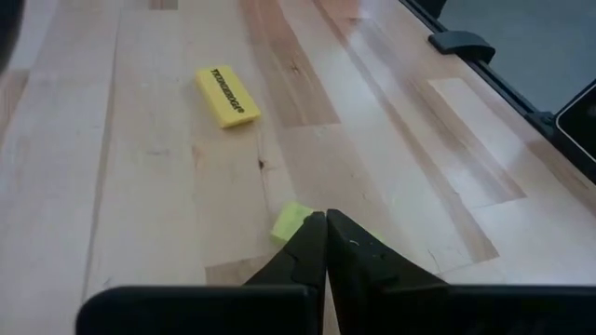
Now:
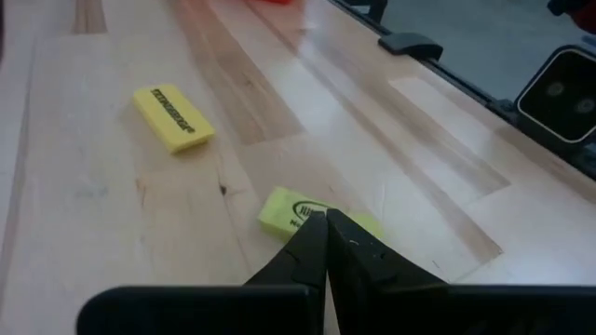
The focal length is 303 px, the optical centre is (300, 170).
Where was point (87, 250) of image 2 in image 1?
[153, 197]
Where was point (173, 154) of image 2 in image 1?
[223, 128]
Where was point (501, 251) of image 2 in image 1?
[497, 255]
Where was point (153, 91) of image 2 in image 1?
[212, 71]
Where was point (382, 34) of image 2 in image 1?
[435, 31]
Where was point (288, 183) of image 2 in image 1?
[316, 166]
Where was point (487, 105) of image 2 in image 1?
[526, 116]
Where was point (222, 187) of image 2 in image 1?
[260, 162]
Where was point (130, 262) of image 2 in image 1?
[184, 212]
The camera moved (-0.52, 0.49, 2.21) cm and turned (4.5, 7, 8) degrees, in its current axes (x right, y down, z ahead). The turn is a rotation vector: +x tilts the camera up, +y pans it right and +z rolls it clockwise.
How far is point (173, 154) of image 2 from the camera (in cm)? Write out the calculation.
Same point in image 1: (223, 128)
Lens distortion: small
With the camera's turn undone = (223, 128) rotated by (-4.5, -7, -8) degrees = (179, 165)
Parallax in y = 165 − 154 = 11 px
Pixels from centre = 165 − 170 = -5 px
Depth = (focal length × move down − pixels from centre × move ahead) ÷ parallax = (303 × 0.49 − (-5) × 2.21) ÷ 11 = (148.47 − (-11.05)) ÷ 11 = 159.52 ÷ 11 = 14.5 cm
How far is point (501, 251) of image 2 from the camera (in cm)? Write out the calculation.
Same point in image 1: (497, 255)
Lens distortion: small
With the camera's turn undone = (497, 255) rotated by (-4.5, -7, -8) degrees = (462, 250)
Parallax in x = 462 − 501 = -39 px
Pixels from centre = 462 − 300 = 162 px
Depth = (focal length × move right − pixels from centre × move ahead) ÷ parallax = (303 × (-0.52) − 162 × 2.21) ÷ (-39) = (-157.56 − 358.02) ÷ (-39) = -515.58 ÷ (-39) = 13.2 cm
